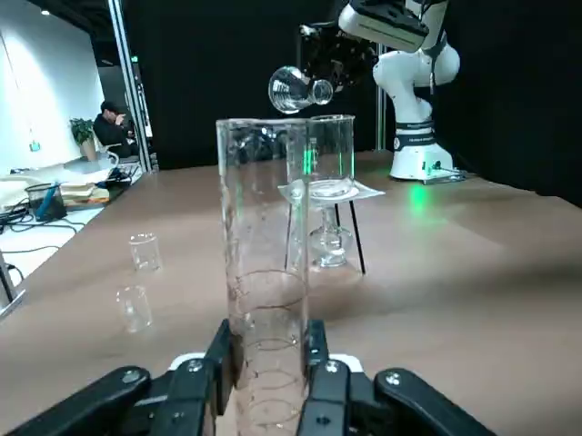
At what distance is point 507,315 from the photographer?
44.6cm

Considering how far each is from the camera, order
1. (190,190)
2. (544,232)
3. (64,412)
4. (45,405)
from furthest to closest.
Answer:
(190,190) → (544,232) → (45,405) → (64,412)

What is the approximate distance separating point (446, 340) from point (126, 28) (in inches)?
64.22

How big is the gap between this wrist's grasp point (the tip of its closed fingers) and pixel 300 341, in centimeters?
2.8

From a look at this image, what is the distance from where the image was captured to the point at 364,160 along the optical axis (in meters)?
1.545

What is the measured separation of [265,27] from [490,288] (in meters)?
1.422

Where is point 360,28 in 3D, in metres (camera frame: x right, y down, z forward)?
(0.103, -0.295, 0.531)

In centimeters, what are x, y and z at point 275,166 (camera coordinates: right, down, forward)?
(-0.5, -1.7, 11.0)

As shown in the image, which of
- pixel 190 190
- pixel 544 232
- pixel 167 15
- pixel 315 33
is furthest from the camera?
pixel 167 15

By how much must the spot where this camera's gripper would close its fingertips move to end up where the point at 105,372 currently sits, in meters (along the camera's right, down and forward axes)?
(-0.204, 0.120, 0.242)

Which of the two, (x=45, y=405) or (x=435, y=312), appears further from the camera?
(x=435, y=312)

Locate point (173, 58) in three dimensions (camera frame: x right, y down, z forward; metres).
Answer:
(-0.509, -0.702, 1.494)

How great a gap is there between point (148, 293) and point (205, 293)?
0.097m

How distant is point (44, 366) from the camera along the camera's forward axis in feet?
1.363

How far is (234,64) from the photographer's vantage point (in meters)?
1.537

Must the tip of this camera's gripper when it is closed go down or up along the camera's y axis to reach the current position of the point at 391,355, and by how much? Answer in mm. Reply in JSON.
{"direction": "down", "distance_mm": 98}

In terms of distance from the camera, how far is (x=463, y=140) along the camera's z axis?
1.193 m

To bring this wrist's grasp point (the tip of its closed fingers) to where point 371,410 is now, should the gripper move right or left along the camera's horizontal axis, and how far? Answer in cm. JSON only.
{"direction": "right", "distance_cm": 3.0}

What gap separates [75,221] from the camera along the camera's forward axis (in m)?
0.994

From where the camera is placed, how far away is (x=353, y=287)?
538mm

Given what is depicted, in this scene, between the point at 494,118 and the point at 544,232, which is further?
the point at 494,118

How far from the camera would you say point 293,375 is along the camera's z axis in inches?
5.22

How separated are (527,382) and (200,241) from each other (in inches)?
24.20

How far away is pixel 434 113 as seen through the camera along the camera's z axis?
1.116 m

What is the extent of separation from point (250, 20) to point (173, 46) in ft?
1.132

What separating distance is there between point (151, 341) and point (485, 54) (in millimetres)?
1162

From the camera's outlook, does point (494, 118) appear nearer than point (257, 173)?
No
